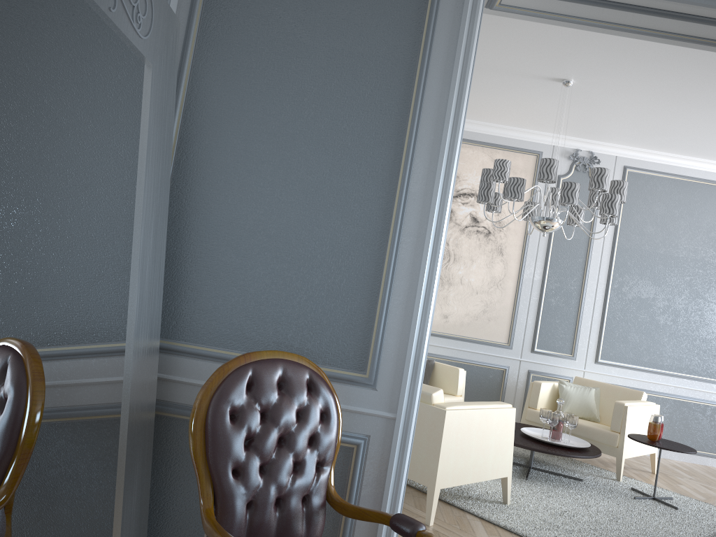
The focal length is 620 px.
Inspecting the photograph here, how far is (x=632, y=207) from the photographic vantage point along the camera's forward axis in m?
5.72

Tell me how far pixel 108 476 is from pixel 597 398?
14.5 ft

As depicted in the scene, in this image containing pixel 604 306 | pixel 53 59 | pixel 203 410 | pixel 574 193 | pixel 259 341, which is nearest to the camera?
pixel 53 59

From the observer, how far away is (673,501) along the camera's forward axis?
162 inches

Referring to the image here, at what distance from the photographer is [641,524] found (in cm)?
349

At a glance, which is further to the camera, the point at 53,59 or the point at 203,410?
the point at 203,410

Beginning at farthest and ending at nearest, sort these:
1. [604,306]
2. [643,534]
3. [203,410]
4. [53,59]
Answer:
[604,306] → [643,534] → [203,410] → [53,59]

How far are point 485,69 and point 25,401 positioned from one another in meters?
3.94

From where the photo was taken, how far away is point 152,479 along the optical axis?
2.00 meters

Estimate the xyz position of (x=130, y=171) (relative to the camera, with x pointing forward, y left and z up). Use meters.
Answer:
(1.66, 0.61, 0.23)

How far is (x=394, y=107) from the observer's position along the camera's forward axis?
206 cm

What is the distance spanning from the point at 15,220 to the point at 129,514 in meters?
1.01

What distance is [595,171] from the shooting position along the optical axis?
3.92 metres

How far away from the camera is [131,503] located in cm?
175

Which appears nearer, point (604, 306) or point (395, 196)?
point (395, 196)

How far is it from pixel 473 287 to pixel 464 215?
66 centimetres

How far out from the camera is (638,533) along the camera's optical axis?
10.9 feet

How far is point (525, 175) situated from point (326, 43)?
401 cm

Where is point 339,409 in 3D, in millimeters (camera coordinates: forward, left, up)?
(1933, 58, -473)

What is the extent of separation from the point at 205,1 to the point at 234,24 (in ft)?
0.41

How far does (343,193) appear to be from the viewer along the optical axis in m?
2.05

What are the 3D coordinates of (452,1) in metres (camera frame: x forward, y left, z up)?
(2.08, -0.32, 0.86)

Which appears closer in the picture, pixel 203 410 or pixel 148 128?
pixel 203 410
